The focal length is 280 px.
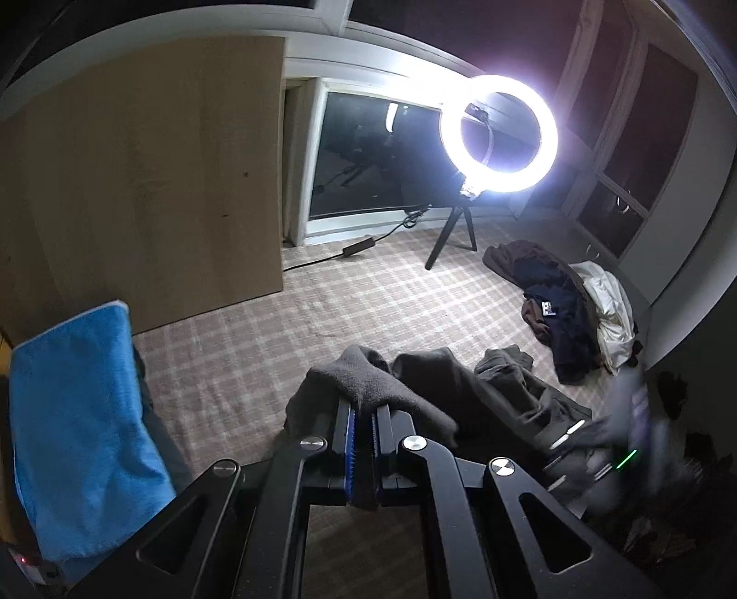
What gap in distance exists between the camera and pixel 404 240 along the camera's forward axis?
2.132 feet

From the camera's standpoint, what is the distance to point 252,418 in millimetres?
316

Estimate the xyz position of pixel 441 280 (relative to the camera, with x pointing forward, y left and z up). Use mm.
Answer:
(578, -162, 66)

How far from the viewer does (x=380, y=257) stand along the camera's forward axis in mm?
584

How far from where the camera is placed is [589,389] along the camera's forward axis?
0.462 m

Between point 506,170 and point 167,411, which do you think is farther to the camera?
point 506,170

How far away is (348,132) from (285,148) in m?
0.144

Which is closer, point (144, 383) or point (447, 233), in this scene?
point (144, 383)

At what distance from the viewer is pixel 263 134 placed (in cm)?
30.0

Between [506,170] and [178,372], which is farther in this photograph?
[506,170]

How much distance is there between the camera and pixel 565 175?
40.52 inches

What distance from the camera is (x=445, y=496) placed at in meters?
0.055

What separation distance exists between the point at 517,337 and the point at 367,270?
13.23 inches

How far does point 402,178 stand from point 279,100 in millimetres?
412

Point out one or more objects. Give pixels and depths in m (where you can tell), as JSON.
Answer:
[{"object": "carpet", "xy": [286, 332], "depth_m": 0.414}, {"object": "ring light", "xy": [498, 134]}, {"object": "grey garment", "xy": [369, 383]}]

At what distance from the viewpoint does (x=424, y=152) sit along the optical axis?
0.599 metres

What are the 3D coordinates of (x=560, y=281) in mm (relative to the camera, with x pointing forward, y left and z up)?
(543, -460, 72)

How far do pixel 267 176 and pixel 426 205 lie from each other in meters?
0.521
